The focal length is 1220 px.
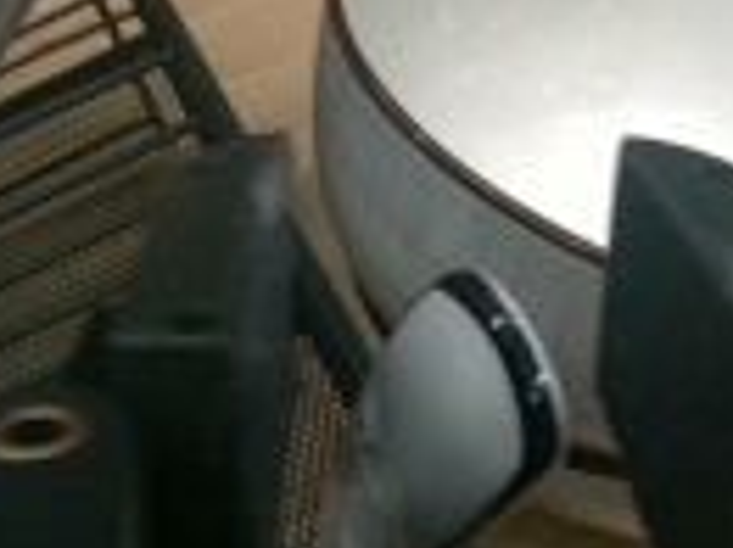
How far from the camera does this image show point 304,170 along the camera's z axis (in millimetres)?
309

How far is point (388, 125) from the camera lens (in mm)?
154

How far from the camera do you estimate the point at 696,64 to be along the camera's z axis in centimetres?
22.6

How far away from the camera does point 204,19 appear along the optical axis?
0.350 metres

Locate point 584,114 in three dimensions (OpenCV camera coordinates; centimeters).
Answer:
(4.0, -2.9, 22.3)

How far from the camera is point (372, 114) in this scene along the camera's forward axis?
15.5 centimetres

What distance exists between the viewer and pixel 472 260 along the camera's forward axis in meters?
0.153

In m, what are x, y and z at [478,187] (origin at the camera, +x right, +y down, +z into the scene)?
(0.014, -0.011, 0.148)

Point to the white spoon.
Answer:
(461, 394)

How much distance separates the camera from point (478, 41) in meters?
0.215

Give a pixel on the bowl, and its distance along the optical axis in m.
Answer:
(668, 64), 0.227 m

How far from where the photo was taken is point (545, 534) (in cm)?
23.9
